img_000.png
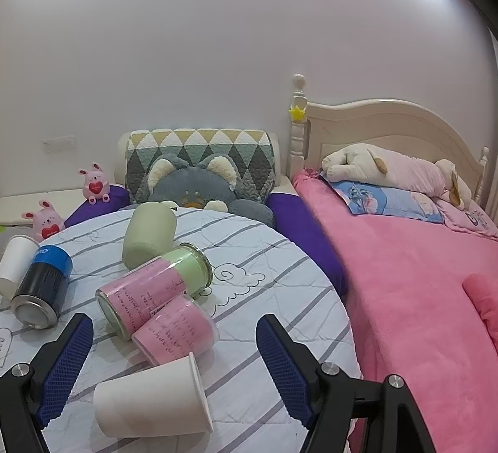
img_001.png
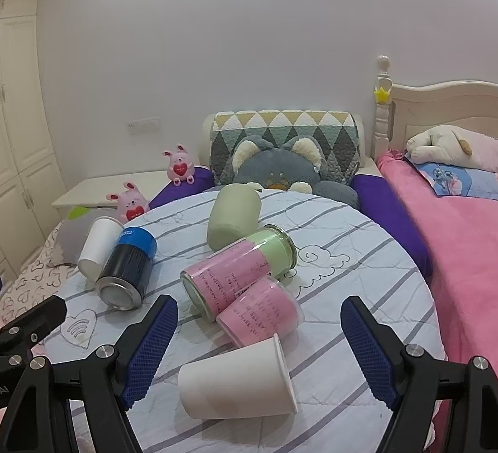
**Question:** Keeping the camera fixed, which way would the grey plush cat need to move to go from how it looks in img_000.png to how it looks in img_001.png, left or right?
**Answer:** Right.

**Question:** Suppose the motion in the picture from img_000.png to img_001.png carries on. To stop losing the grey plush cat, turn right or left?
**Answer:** Right.

